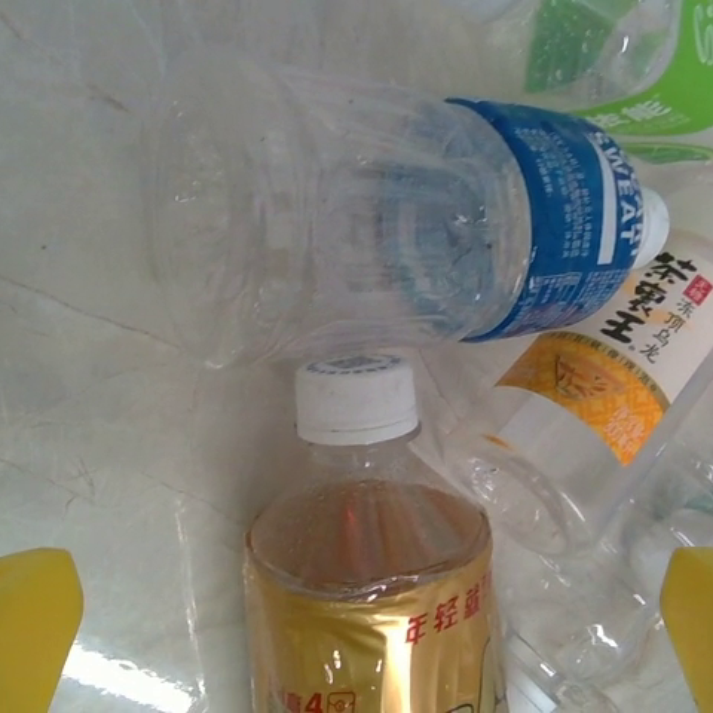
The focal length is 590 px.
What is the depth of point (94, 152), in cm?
13.6
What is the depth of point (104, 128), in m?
0.136
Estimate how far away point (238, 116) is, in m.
0.115
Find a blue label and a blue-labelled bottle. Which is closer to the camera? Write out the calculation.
Blue label: at (580, 178), depth: about 14.2 cm
Blue-labelled bottle: at (336, 214), depth: about 11.6 cm
Comparison: 11.6 < 14.2
Closer: blue-labelled bottle
